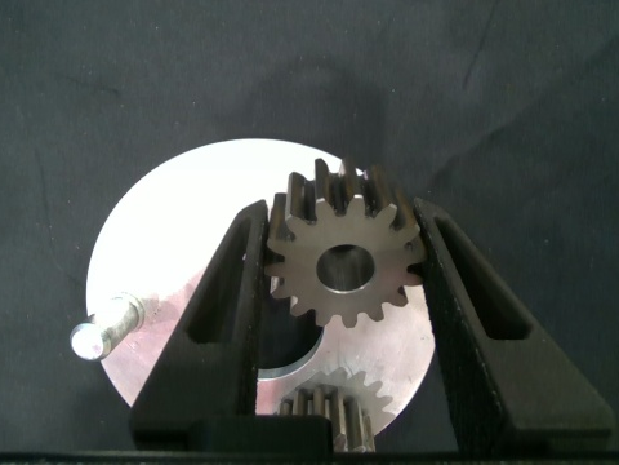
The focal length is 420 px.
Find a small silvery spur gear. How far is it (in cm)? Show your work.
Location: (343, 230)
Endpoints: (269, 236), (423, 250)
Size in pixels = √((423 - 269)² + (250 - 236)²) = 155 px
Real size ≈ 3.8 cm
Depth = focal length · real size / size in pixels = 420 · 3.8 / 155 = 10.3 cm
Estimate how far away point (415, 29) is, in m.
0.141
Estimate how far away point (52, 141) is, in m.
0.157
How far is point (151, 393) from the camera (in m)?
0.067
